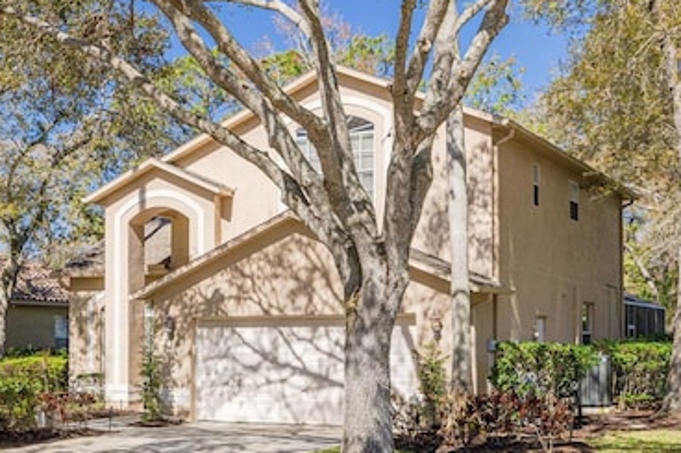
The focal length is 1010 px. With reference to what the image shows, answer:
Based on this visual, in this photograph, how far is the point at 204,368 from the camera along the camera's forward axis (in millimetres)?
21676

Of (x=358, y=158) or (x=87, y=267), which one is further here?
(x=87, y=267)

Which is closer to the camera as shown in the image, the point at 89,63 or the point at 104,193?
the point at 89,63

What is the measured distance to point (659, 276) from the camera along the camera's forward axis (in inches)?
1773

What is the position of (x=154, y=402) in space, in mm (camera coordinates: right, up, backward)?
(-3978, -3763, -21274)

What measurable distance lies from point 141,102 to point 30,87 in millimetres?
3382

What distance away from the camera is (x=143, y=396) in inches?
845

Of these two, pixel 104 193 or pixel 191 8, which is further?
pixel 104 193

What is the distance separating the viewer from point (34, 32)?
15484mm

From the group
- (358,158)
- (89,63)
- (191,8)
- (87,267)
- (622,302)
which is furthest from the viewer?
(622,302)

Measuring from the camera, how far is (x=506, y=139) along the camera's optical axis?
22.0 metres

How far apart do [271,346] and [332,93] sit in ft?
29.3

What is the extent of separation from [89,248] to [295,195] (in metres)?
18.6

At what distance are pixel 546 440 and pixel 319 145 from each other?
20.3 ft

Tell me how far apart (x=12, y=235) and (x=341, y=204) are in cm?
2003

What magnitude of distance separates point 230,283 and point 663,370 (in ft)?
35.6

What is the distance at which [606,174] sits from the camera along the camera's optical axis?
30.0 meters

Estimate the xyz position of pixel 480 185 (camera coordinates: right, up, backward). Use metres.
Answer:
(2.99, 0.87, -21.94)

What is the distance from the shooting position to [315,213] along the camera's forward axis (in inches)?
534

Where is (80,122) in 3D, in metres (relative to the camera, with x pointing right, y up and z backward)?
(-7.69, 3.07, -29.49)

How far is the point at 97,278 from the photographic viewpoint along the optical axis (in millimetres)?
26559

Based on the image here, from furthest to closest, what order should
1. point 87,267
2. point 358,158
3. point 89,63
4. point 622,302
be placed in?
point 622,302
point 87,267
point 358,158
point 89,63

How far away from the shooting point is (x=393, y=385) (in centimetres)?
2027
